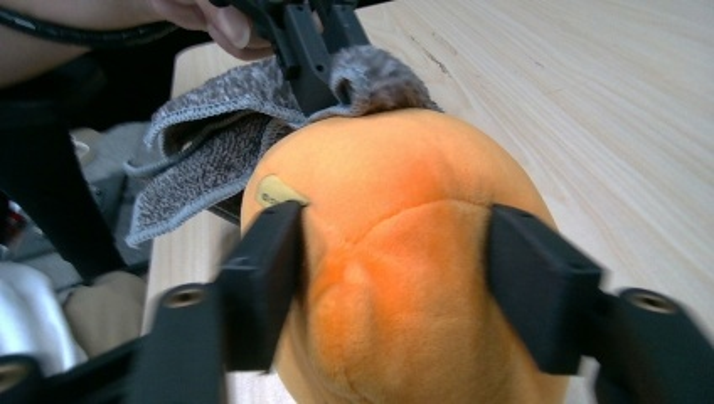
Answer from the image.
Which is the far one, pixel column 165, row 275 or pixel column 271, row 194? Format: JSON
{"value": "pixel column 165, row 275"}

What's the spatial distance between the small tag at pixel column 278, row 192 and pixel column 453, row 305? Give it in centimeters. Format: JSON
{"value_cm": 5}

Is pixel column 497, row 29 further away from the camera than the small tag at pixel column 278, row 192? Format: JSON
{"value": true}

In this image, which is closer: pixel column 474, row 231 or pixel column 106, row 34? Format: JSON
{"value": "pixel column 474, row 231"}

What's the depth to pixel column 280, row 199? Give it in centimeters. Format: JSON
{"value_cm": 10}

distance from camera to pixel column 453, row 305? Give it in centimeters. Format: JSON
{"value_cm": 8}

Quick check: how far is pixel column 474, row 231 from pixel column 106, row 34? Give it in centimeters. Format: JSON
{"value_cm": 28}

